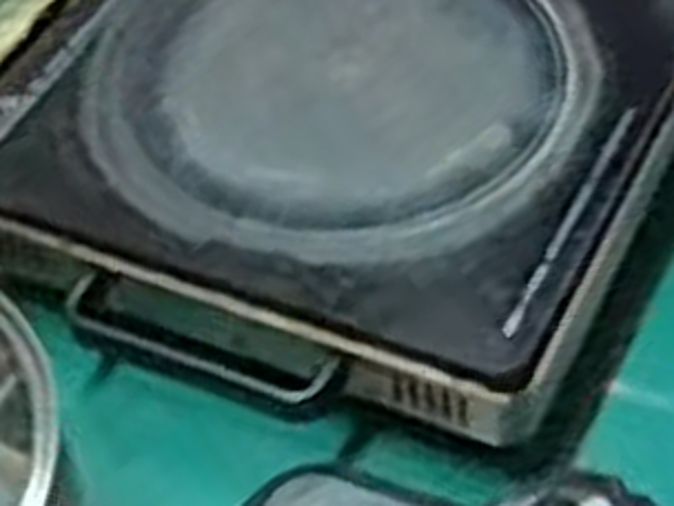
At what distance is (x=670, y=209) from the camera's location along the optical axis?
0.975 metres

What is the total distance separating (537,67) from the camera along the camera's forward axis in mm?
880

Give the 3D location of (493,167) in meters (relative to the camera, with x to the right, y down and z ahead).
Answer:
(0.074, -0.040, 0.829)

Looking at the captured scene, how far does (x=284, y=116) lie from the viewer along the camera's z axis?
877mm

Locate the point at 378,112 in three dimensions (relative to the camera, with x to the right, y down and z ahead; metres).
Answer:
(0.020, -0.070, 0.870)

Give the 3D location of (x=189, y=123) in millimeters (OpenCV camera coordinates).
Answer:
(-72, -64, 878)

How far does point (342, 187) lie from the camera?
839 mm

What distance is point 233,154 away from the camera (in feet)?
2.827

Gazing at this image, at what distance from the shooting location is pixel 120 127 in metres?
0.880

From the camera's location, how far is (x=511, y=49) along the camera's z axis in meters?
0.892

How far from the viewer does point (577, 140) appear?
841mm

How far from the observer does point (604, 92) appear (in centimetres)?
86.3
